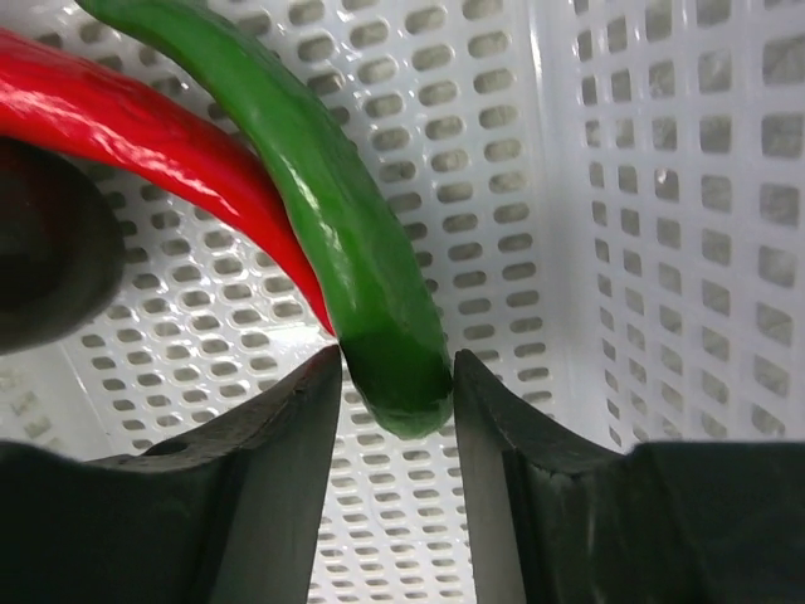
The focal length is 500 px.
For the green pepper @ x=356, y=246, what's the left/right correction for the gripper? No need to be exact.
1 centimetre to the left
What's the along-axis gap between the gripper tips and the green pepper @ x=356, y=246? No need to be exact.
1 centimetre
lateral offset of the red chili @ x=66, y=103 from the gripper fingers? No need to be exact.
8 centimetres to the left
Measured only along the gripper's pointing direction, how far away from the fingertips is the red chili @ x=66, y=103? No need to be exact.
4 centimetres
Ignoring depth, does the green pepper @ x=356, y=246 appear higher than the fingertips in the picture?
yes
